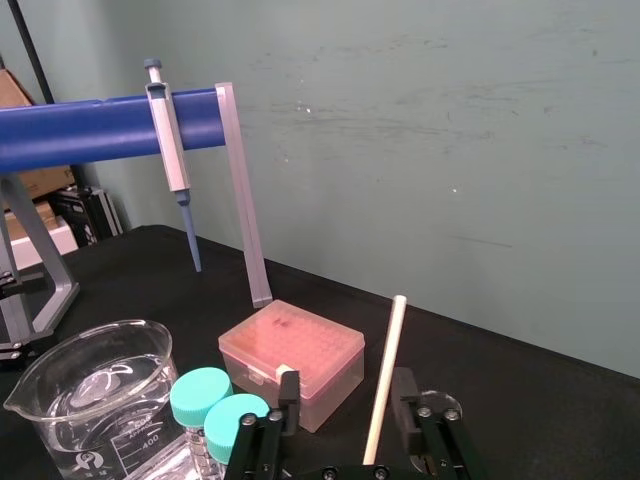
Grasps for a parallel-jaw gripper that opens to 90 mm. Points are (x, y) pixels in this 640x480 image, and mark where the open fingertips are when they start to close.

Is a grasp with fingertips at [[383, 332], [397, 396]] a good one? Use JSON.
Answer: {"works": true}

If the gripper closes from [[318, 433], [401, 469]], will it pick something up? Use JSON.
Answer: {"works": false, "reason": "misses"}

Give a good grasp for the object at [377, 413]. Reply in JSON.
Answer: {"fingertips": [[362, 367], [413, 382]]}

